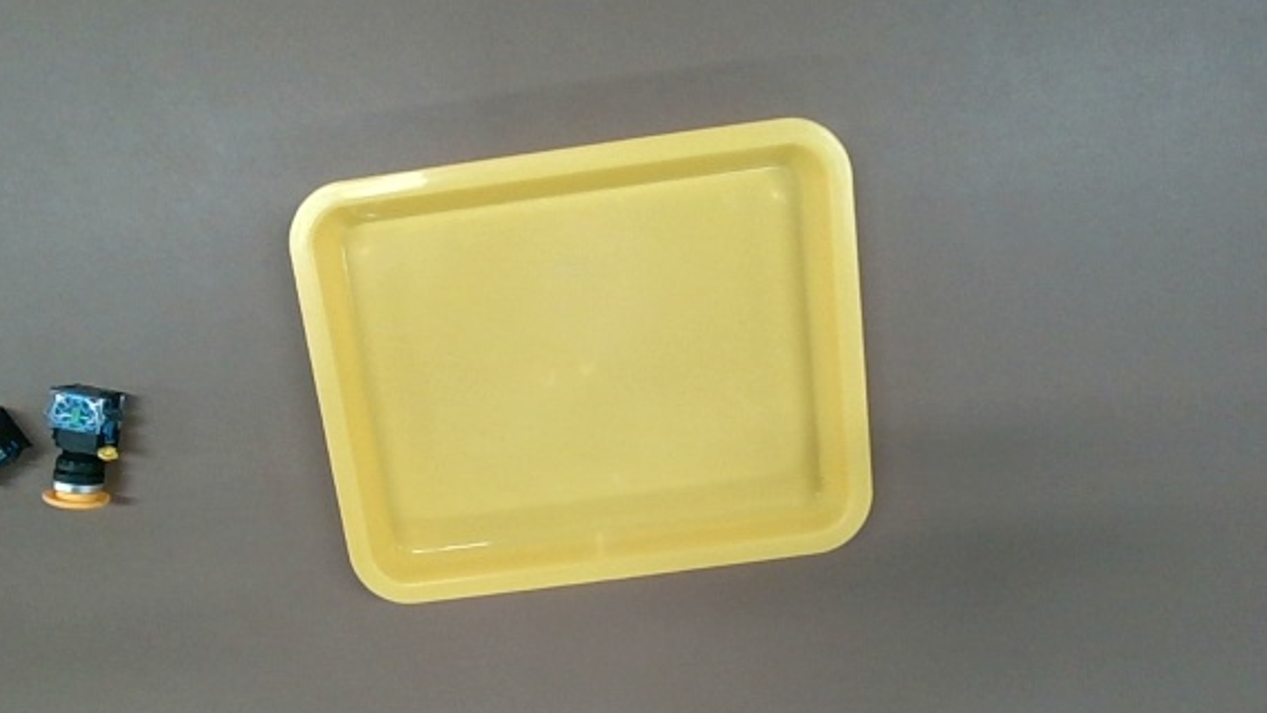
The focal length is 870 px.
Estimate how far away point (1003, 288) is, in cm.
53.7
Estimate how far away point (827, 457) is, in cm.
55.6
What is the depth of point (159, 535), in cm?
58.2
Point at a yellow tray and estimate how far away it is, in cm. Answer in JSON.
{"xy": [591, 373], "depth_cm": 55.1}
